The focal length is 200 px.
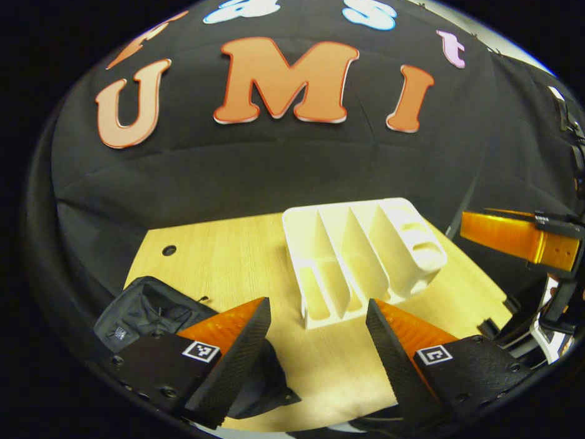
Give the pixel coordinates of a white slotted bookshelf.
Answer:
[357,259]

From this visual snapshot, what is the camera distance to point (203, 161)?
567 millimetres

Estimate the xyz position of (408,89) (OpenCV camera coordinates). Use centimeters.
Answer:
(36.2, -50.2, 44.9)

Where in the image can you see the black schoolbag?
(147, 306)

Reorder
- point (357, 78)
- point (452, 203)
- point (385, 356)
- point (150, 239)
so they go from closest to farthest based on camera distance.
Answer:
point (385, 356)
point (357, 78)
point (150, 239)
point (452, 203)

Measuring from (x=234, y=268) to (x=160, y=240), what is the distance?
0.383 metres

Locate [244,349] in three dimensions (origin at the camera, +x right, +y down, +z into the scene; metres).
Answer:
(-0.028, 0.076, 0.082)

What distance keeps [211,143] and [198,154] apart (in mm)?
61

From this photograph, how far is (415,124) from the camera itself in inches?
21.93

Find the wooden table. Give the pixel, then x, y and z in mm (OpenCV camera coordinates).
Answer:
(226, 259), at (-204, 136, 580)

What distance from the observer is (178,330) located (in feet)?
1.073

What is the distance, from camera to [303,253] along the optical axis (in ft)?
1.762

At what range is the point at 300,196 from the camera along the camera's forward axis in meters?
0.746

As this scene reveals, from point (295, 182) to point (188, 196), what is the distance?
389 mm

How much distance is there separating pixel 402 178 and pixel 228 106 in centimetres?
73.8

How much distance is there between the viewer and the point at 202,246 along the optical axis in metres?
0.634

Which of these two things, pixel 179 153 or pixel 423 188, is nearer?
pixel 179 153

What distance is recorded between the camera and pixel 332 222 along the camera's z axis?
0.507m

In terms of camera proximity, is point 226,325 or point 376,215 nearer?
point 226,325

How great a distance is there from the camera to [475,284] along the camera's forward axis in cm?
40.8
